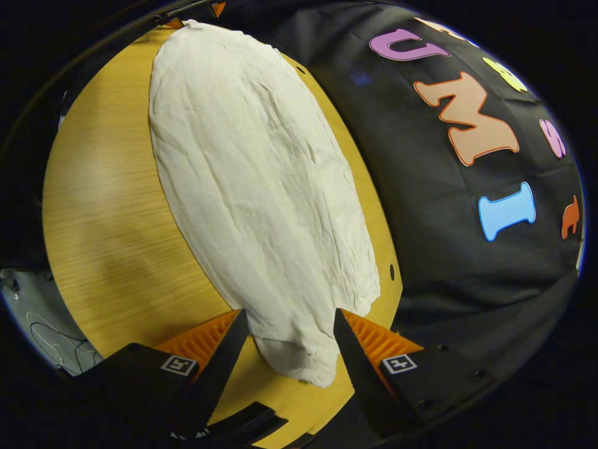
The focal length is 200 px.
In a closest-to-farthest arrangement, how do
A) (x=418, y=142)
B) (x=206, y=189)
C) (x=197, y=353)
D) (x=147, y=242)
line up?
1. (x=197, y=353)
2. (x=147, y=242)
3. (x=206, y=189)
4. (x=418, y=142)

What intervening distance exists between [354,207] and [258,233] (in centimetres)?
26.8

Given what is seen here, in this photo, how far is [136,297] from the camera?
0.08 m

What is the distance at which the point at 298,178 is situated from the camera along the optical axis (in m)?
0.23

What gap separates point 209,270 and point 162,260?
0.04 m

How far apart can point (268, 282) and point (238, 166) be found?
0.12m

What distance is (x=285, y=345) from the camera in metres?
0.15

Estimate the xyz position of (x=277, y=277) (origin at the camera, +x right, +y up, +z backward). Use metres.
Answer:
(-0.019, -0.053, -0.170)

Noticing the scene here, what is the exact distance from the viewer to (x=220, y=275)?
0.13 m

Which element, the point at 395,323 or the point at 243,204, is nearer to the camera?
the point at 243,204

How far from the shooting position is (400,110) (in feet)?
1.84

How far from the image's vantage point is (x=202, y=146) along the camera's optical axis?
0.14 m

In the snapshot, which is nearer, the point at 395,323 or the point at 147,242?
the point at 147,242

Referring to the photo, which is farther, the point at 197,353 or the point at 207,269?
the point at 207,269

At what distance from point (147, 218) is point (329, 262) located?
0.20 m

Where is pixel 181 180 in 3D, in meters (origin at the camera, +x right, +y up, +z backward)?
(-0.084, 0.037, -0.123)

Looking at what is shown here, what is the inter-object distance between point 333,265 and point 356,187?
0.30 m

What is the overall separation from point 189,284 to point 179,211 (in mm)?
58

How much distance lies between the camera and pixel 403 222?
2.139ft

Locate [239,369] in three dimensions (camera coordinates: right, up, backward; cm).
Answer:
(-4.6, -13.3, -11.5)

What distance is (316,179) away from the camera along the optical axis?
23.8 centimetres

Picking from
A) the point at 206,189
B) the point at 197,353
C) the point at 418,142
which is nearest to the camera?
the point at 197,353

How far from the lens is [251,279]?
5.77 inches
